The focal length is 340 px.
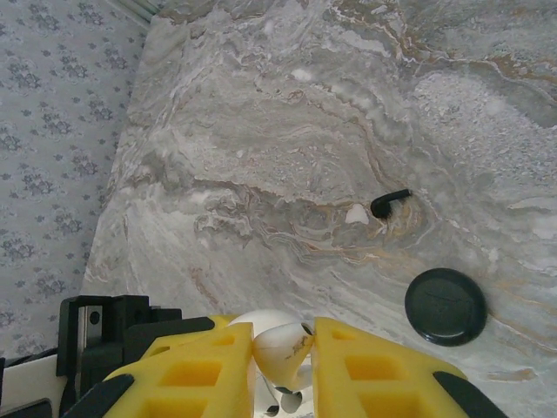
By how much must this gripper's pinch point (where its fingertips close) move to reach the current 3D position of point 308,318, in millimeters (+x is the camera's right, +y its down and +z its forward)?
(24, 60, 203)

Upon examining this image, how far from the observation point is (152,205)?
0.513 m

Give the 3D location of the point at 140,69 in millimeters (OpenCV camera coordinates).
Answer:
(-279, -281, 676)

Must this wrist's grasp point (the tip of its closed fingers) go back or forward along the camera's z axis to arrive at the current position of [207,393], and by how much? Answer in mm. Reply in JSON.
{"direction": "back", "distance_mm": 35}

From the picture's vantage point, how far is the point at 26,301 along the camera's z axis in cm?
59.0

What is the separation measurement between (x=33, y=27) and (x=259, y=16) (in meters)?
0.433

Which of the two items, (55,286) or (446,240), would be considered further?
(55,286)

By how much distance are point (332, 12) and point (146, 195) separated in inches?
14.48

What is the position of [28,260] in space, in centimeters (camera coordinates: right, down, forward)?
(-44.1, 9.0, 59.0)

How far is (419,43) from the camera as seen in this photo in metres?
0.290

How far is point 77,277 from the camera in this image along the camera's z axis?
0.651 metres

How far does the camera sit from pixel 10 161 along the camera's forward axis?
0.569 meters

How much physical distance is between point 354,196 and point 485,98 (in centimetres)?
12.1

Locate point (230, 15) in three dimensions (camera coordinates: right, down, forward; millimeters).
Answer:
(-74, -290, 504)

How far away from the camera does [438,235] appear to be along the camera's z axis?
24.4 centimetres

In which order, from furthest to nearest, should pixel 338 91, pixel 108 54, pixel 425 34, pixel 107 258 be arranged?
pixel 108 54 > pixel 107 258 > pixel 338 91 > pixel 425 34

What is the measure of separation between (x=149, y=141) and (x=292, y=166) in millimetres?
329

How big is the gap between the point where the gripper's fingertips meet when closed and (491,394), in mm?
184

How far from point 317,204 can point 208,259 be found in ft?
0.515

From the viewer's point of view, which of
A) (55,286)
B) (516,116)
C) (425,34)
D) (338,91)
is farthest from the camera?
(55,286)

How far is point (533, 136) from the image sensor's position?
0.726 feet

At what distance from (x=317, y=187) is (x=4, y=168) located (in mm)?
554

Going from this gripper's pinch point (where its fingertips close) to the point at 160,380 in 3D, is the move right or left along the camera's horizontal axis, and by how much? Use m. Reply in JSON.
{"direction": "left", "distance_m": 0.024}

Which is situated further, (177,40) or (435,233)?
(177,40)

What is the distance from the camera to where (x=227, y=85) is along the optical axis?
1.513 feet

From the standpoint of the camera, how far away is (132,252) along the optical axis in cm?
51.7

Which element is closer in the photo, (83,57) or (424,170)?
(424,170)
